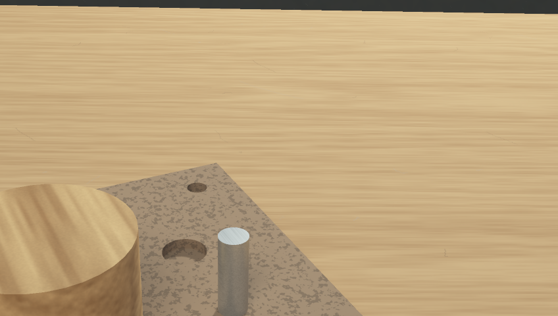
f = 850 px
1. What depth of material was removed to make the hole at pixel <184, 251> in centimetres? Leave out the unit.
0.4
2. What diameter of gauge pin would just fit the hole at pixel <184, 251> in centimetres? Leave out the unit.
1.6
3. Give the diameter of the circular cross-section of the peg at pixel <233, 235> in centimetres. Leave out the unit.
1.0
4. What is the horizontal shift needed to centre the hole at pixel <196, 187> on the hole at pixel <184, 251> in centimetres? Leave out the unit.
4.5
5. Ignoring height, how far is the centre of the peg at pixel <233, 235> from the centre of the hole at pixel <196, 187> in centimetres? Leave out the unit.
7.8
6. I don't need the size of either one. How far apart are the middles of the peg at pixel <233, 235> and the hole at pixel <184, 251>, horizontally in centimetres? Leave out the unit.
3.6
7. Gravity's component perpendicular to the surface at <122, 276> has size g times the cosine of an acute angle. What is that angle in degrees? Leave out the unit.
90
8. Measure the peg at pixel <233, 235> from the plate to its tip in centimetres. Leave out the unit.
2.8
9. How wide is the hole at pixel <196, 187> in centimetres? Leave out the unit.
0.8
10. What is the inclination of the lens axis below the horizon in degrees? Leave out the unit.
28
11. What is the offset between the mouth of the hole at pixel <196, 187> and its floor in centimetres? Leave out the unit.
0.4
